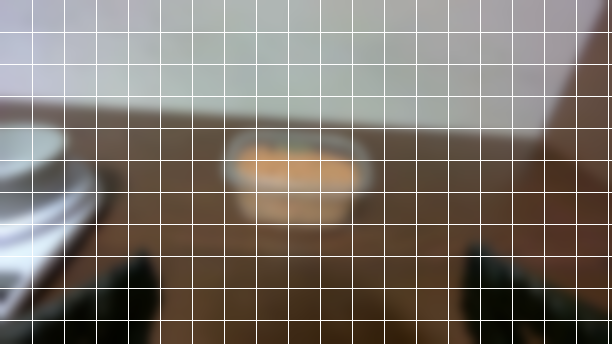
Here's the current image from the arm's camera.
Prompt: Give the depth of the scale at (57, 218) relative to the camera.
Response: 0.292 m.

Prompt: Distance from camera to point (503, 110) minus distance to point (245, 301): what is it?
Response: 0.352 m.

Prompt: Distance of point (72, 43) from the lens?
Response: 0.529 m.

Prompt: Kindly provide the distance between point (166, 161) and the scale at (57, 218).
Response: 0.175 m.

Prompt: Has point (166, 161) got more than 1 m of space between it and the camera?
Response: No.

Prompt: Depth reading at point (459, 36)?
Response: 0.546 m.

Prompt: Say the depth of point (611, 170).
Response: 0.504 m.

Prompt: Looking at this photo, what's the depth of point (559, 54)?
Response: 0.570 m.

